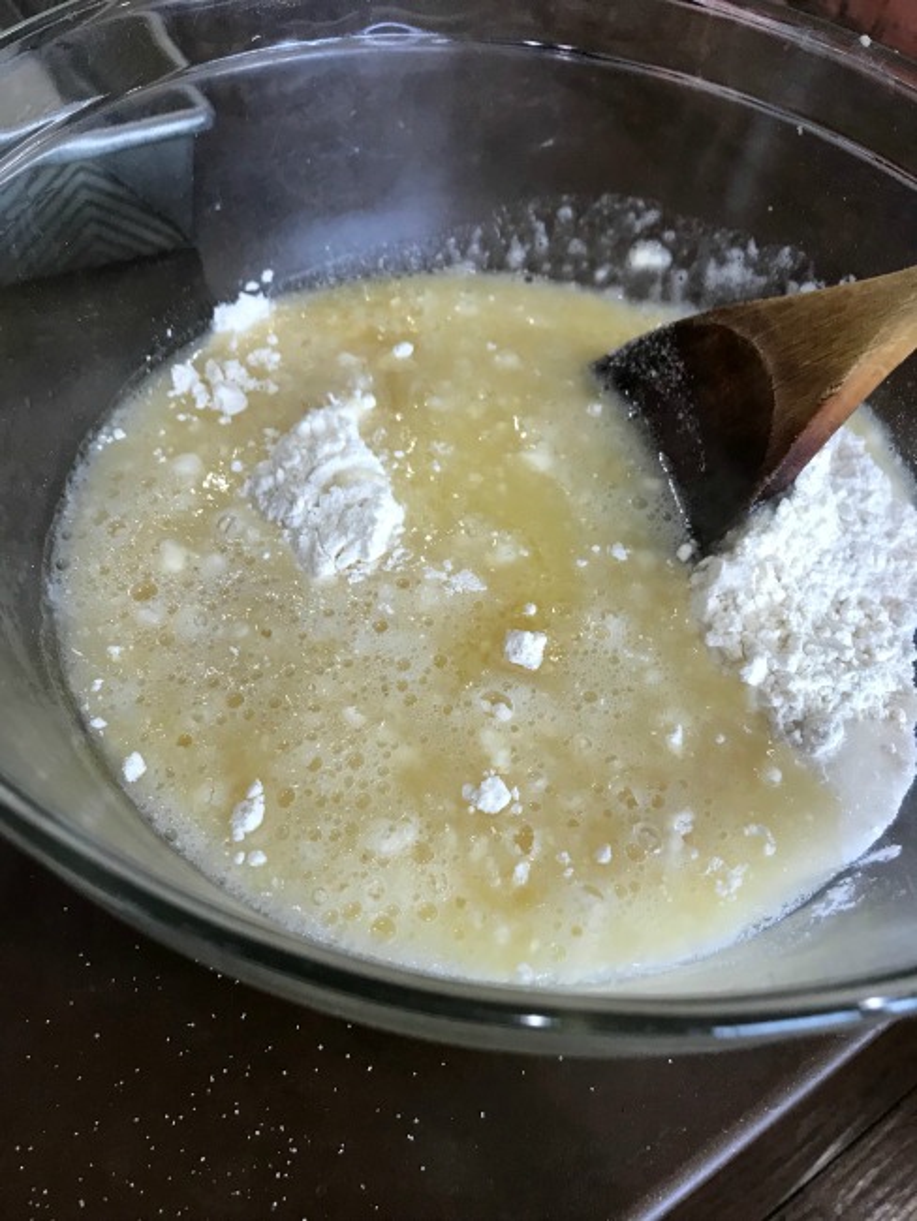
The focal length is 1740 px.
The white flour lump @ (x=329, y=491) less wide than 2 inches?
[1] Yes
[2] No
[1] Yes

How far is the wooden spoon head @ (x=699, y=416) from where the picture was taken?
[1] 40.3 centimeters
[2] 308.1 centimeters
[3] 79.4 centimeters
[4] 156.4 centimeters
[1] 40.3 centimeters

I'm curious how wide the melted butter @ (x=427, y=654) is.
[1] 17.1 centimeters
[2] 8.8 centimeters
[1] 17.1 centimeters

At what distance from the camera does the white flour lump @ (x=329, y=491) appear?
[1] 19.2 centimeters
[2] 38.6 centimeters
[2] 38.6 centimeters

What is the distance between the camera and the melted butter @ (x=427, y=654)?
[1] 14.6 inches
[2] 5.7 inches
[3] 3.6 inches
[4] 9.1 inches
[1] 14.6 inches

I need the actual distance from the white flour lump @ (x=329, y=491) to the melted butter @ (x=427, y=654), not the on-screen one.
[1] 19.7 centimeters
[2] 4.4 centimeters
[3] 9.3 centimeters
[2] 4.4 centimeters

